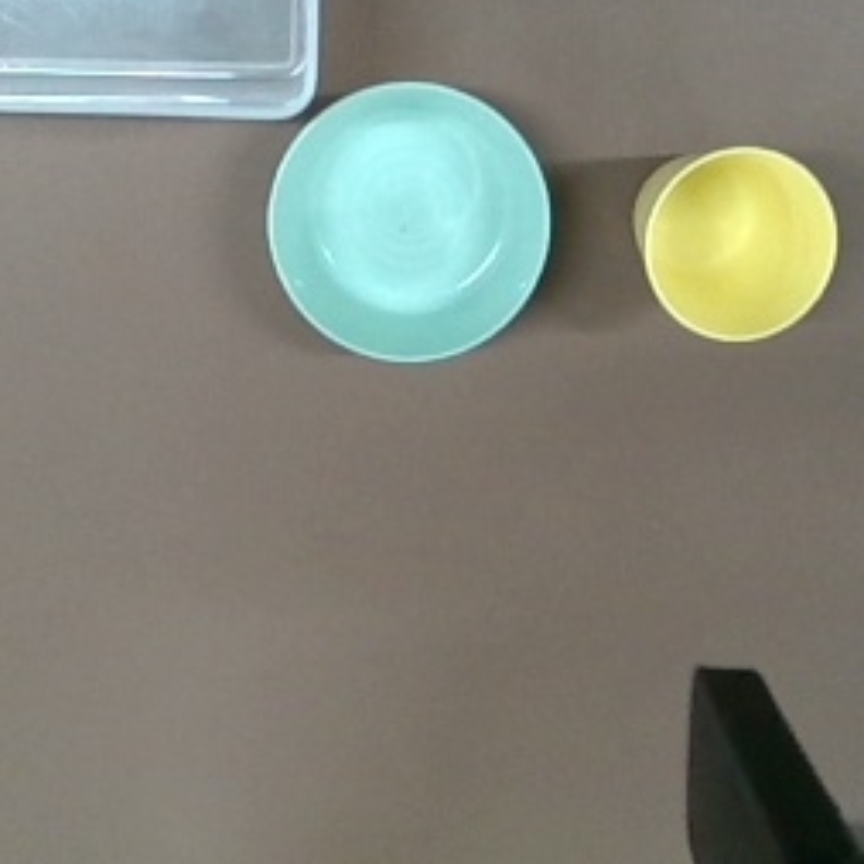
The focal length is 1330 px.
In photo terms, if a rope tied to the cup is pulled rightwards, does the cup move toward the centre or away from the centre?
(A) away from the centre
(B) toward the centre

A

After flipping this image so top swaps with bottom, is the cup on the left or right?
(A) left
(B) right

B

